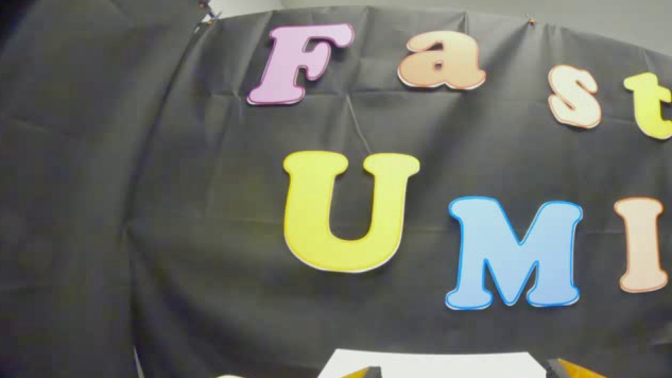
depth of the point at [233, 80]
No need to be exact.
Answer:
41 inches
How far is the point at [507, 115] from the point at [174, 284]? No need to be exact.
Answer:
42 inches
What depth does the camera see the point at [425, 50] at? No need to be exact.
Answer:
37 inches
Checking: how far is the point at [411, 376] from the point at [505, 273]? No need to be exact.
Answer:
16 inches
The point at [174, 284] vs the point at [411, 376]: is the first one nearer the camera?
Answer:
no
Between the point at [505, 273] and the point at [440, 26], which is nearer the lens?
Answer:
the point at [505, 273]
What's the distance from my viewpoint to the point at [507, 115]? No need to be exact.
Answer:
33 inches
